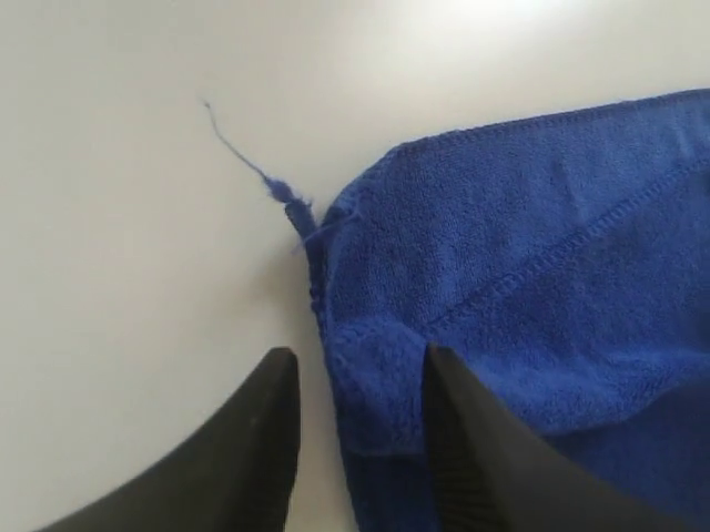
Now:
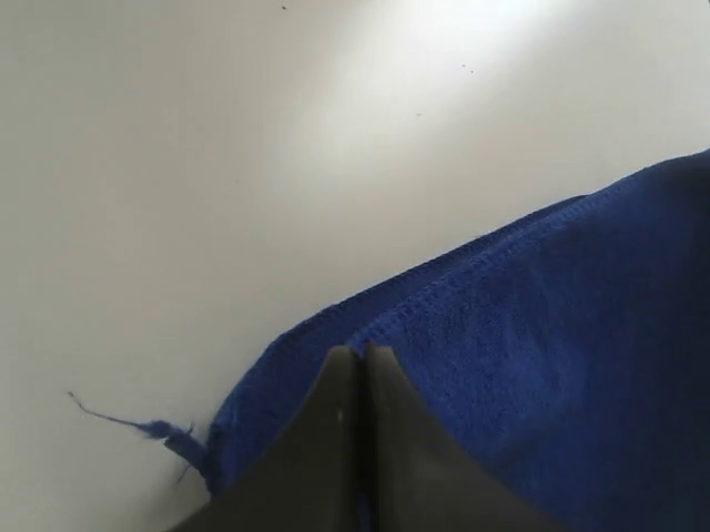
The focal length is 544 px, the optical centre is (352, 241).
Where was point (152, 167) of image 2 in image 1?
out of view
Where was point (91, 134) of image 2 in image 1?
out of view
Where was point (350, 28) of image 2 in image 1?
out of view
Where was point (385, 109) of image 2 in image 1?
out of view
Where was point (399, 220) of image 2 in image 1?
[525, 64]
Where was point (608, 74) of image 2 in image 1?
out of view
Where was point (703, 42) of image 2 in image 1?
out of view
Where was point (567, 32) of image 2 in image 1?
out of view
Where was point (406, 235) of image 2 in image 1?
[529, 83]
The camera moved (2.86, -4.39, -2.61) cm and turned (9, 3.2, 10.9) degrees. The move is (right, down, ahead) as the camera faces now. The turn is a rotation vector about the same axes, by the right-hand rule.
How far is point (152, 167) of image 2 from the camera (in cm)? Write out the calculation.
Match in image 1: out of view, so can't triangulate
Depth by eye ≈ 26.4 cm
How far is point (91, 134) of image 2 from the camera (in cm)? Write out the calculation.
Match in image 1: out of view, so can't triangulate
Depth by eye ≈ 25.8 cm
